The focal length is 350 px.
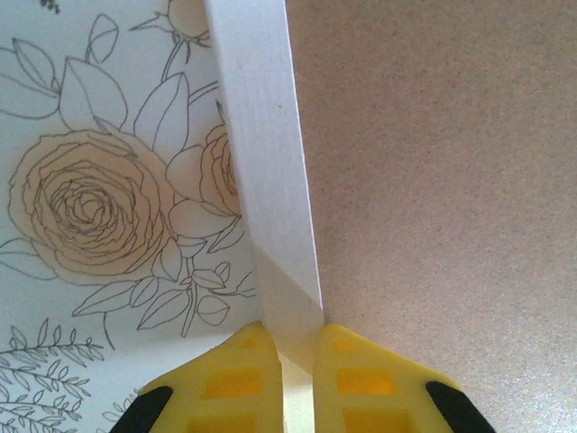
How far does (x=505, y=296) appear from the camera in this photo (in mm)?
105

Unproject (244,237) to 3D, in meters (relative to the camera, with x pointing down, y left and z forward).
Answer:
(0.006, 0.013, 0.096)

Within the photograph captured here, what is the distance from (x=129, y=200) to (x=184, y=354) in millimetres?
48

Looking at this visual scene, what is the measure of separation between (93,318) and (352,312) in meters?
0.073

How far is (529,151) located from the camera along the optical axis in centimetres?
9.3

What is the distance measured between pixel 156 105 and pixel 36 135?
0.029 metres

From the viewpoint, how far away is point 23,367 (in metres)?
0.098

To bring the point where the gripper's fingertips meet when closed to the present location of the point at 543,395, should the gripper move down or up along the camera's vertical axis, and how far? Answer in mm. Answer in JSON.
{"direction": "down", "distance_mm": 25}

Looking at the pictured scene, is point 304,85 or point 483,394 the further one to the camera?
point 483,394

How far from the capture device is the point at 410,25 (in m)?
0.082

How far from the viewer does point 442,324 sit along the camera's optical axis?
0.106 metres

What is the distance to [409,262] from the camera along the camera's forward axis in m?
0.099

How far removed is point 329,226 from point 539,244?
0.063 m

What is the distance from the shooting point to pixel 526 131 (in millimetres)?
91

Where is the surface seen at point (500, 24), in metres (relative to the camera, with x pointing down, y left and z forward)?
(-0.047, -0.051, 0.084)

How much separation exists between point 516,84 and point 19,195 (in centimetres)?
12.7

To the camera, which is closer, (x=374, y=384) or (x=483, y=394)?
(x=374, y=384)

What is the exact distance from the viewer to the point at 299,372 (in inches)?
3.92

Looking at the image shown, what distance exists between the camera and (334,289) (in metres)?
0.099

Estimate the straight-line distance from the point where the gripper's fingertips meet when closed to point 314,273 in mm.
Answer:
20

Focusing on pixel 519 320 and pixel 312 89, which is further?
pixel 519 320

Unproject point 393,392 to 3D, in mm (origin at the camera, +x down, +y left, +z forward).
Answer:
(32, -18, 63)

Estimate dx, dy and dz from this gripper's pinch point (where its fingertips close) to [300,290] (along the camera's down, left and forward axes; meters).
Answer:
(-0.015, -0.001, 0.000)

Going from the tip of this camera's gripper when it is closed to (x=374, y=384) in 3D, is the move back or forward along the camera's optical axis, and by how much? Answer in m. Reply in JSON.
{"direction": "back", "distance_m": 0.022}
